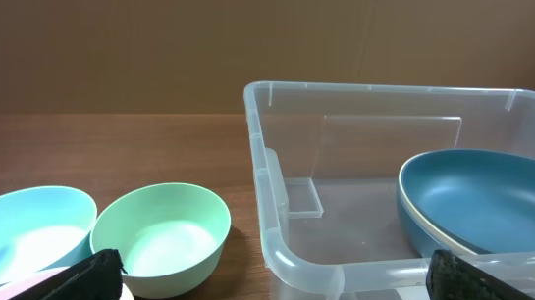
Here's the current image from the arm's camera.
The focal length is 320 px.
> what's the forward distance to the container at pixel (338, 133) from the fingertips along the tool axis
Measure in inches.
Approximately 11.8in.
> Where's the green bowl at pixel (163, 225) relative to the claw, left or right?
Left.
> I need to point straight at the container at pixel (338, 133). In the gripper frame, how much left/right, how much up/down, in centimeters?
Right: 7.7cm and down: 8.3cm.
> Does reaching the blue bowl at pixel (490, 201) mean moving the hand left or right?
Right.
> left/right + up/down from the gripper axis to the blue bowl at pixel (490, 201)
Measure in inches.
Right: 9.8in and down: 5.5in.
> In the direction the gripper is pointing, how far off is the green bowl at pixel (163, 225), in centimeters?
Approximately 20.0cm.
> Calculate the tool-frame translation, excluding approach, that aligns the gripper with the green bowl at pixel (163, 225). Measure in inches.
Left: 4.8in and down: 5.8in.
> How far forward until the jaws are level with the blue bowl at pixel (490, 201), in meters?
Approximately 0.236m.
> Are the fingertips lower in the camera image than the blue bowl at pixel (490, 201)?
Yes.
